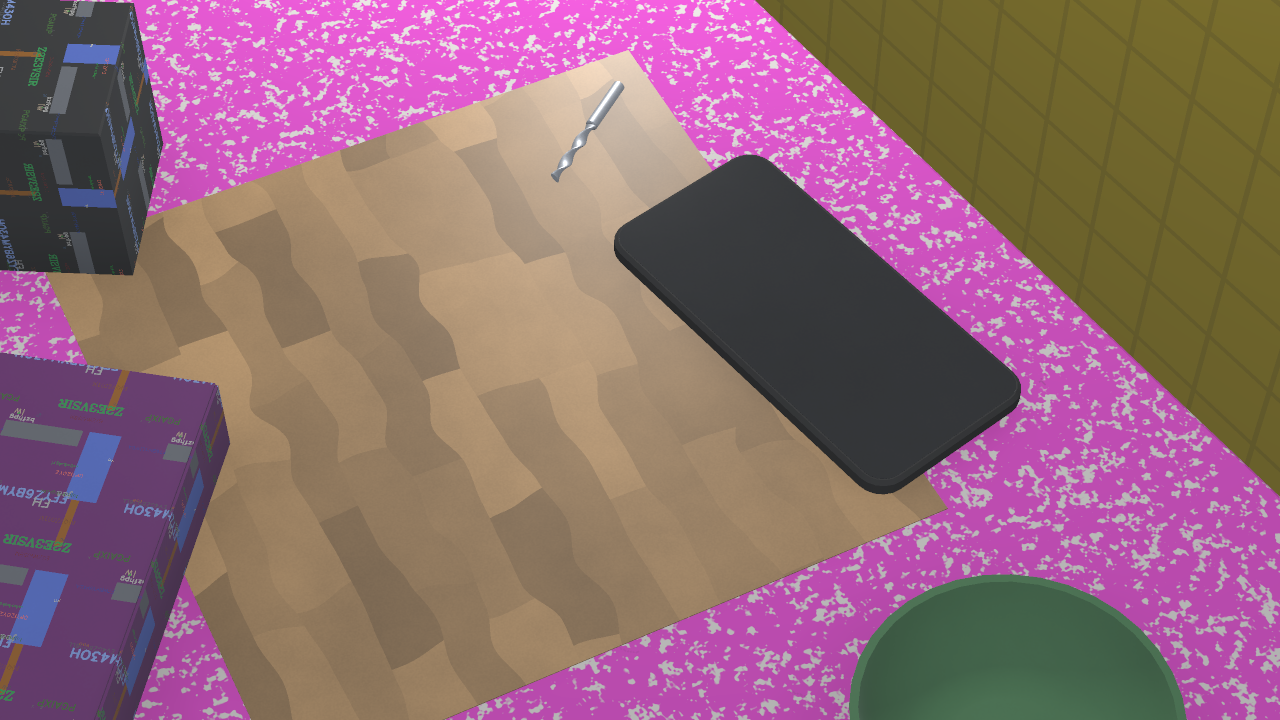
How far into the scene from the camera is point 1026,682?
2.840 ft

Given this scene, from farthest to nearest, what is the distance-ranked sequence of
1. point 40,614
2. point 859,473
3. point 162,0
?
point 162,0
point 859,473
point 40,614

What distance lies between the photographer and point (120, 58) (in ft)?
3.11

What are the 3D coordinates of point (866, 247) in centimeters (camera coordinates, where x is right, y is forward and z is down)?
(8.6, 98.1, -4.3)

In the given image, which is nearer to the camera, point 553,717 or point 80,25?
point 553,717

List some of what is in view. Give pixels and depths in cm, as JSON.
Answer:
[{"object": "phone", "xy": [818, 323], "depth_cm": 95.8}]

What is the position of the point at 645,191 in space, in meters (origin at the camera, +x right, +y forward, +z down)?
(0.002, 1.011, -0.066)

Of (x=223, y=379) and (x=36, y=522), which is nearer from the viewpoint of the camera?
(x=36, y=522)

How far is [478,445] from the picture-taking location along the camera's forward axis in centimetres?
93.3

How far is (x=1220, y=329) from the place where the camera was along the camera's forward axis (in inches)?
57.12

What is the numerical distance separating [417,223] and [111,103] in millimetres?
130

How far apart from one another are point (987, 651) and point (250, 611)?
0.829 ft

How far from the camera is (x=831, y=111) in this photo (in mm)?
1038

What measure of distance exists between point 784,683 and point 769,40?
31.0cm

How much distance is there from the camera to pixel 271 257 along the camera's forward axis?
989 mm

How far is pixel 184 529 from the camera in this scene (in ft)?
2.92

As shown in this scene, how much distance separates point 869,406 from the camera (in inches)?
36.74
